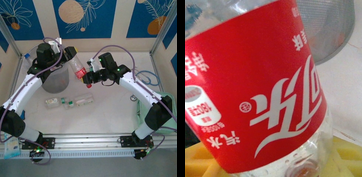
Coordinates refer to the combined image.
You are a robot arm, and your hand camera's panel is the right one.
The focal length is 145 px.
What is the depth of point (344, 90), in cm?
30.6
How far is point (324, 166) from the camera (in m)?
0.059
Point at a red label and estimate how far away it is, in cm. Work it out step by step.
Pixel: (252, 92)
Edges: (218, 25), (280, 158)
Apparent size = √((280 − 218)² + (158 − 25)²) = 147 px
True size ≈ 5.3 cm
Depth = focal length × true size / apparent size = 145 × 5.3 / 147 = 5.2 cm
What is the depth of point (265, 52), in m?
0.051
